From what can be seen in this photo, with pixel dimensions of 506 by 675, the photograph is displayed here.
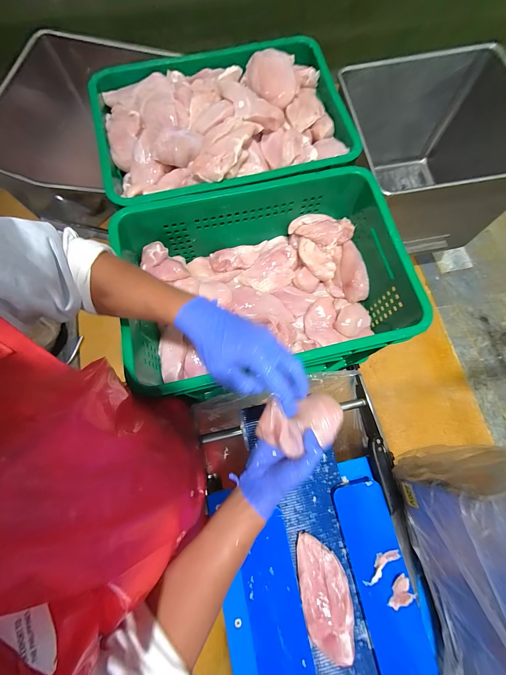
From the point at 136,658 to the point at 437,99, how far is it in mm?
2033

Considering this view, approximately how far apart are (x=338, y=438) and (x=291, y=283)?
1.241ft

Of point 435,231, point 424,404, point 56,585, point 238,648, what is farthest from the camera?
point 424,404

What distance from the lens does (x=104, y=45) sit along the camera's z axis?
108.7 centimetres

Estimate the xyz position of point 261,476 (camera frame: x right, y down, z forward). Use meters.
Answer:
(0.012, 0.191, 0.370)

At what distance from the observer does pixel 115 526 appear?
22.7 cm

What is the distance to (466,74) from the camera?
3.925ft

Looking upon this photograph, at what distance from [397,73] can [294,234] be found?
1.155 m

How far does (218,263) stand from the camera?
641mm

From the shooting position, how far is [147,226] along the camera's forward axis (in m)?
0.550

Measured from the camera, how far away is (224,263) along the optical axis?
643 mm

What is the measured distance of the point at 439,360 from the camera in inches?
58.15

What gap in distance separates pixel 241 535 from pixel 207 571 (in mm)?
53

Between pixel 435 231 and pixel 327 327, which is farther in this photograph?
pixel 435 231

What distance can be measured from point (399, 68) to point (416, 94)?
0.163 metres

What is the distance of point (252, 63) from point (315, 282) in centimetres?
49.7

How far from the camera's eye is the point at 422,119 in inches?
53.57

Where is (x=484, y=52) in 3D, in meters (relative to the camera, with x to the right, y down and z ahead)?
(0.966, -1.189, 1.127)

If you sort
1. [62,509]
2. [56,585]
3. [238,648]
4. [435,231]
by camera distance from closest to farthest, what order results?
[56,585] < [62,509] < [238,648] < [435,231]

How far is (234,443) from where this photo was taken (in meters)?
0.634

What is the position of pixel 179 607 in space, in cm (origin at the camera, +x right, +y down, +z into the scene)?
(-8.2, 30.3, 30.3)

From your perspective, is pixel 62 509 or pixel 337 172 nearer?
pixel 62 509

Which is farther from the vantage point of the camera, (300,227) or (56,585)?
(300,227)
